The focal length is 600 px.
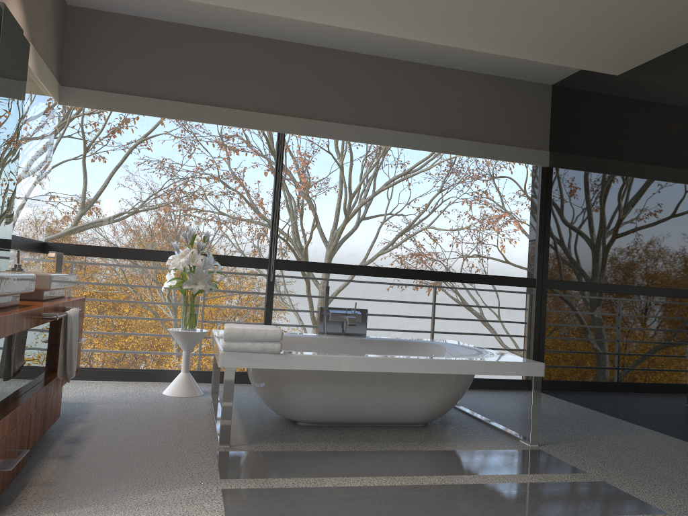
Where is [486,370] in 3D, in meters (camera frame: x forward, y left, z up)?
(3.54, -0.85, -0.70)

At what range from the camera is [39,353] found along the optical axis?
296cm

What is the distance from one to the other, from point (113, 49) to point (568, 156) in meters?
4.10

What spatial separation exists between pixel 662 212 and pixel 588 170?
0.99 metres

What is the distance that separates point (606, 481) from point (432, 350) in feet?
5.71

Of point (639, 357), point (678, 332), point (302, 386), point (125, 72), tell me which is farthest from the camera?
point (125, 72)

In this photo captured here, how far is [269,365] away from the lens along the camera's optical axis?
3223 millimetres

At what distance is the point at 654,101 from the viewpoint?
4.52 m

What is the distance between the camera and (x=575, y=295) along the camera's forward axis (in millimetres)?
5275

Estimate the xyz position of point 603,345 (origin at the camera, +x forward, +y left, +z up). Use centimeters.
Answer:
(487, -212, -76)

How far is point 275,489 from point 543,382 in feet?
12.4

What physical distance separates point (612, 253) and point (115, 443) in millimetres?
3928

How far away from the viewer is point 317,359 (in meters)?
3.29

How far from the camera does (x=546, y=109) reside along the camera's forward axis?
5.86 m

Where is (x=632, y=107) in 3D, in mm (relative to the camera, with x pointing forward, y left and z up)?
(4756, -2304, 1157)

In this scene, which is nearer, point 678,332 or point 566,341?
point 678,332

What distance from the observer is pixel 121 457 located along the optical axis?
288 cm

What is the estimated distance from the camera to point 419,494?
8.62 ft

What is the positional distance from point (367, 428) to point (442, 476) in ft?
3.07

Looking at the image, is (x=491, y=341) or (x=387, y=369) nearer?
(x=387, y=369)

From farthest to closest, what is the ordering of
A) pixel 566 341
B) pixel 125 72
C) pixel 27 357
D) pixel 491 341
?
pixel 491 341 > pixel 566 341 > pixel 125 72 > pixel 27 357

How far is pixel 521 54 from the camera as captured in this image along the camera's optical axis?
466 cm

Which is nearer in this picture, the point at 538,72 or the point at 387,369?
the point at 387,369
